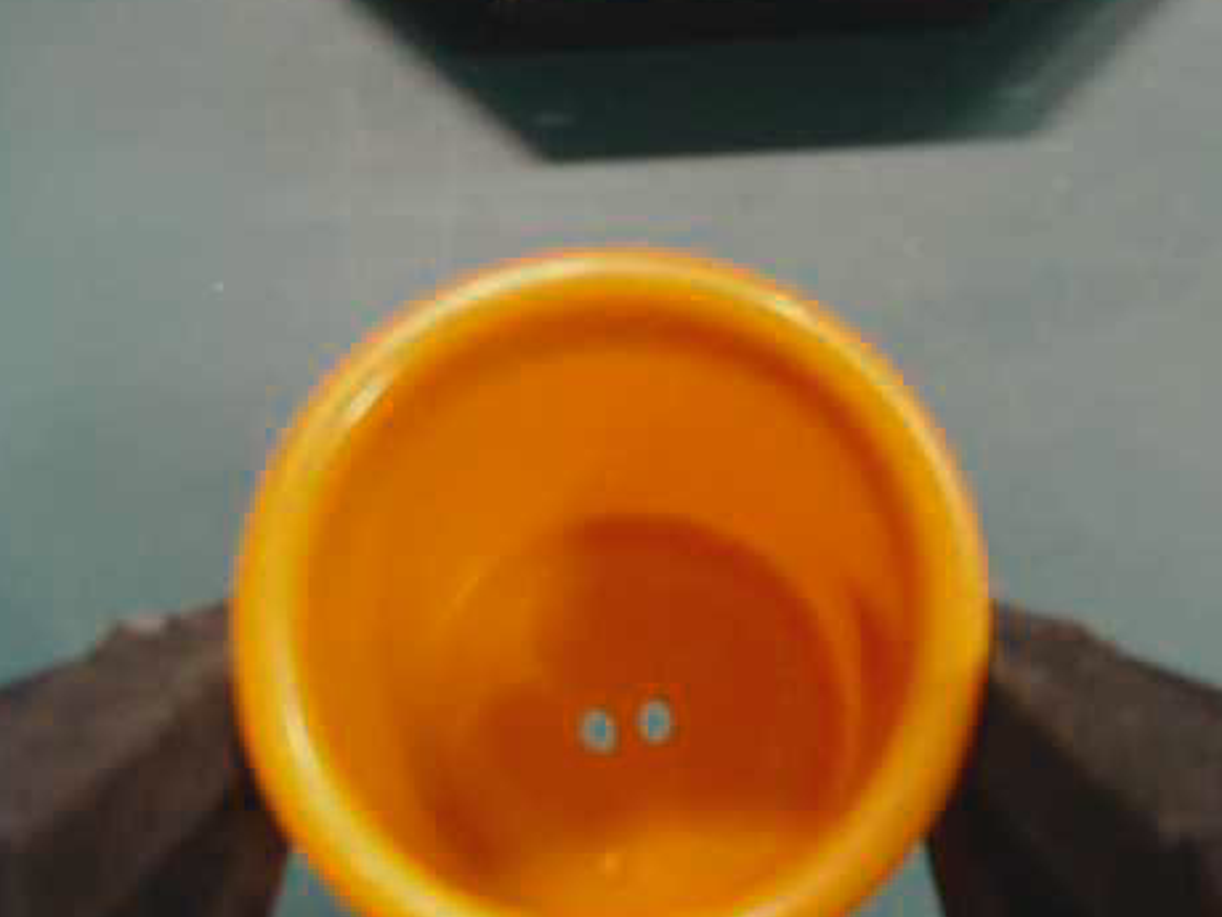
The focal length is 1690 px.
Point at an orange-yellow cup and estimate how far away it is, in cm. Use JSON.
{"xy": [614, 594], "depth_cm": 15.8}
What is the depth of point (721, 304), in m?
0.129
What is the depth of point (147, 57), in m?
0.253
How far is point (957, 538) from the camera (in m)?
0.122
